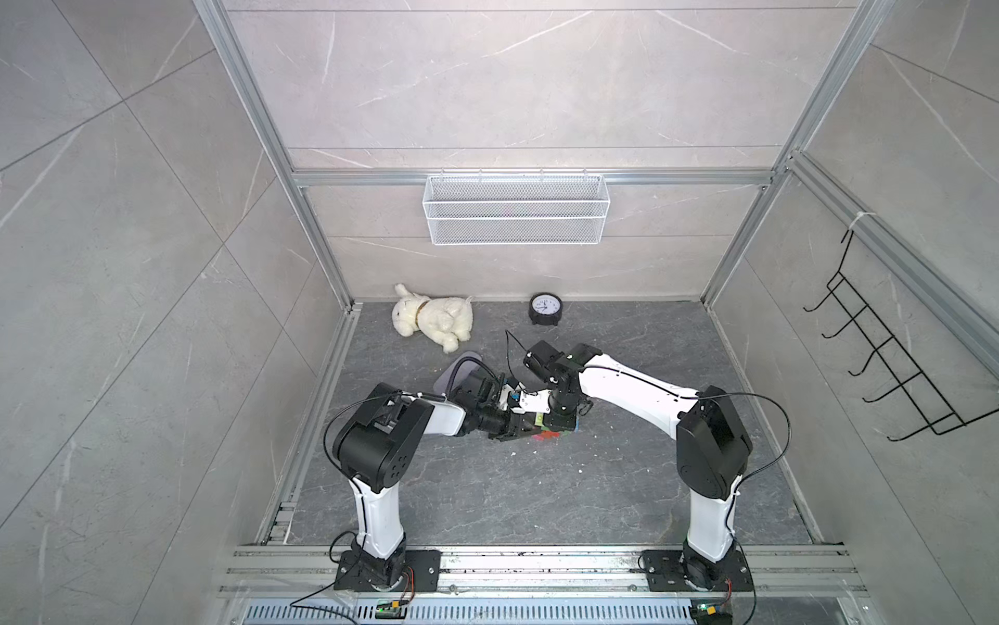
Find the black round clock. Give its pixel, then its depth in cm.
(545, 308), 117.8 cm
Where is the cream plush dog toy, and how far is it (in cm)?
(445, 321), 103.0 cm
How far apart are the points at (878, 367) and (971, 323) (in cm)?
19.1
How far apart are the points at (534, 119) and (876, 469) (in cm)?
97.4
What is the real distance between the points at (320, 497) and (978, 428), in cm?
116.9
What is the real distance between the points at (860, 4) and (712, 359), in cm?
78.5
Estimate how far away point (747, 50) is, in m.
0.75
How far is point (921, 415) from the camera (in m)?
0.61
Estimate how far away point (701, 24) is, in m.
0.72
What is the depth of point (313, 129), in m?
0.86
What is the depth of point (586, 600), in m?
0.72
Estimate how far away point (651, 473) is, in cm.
87.8
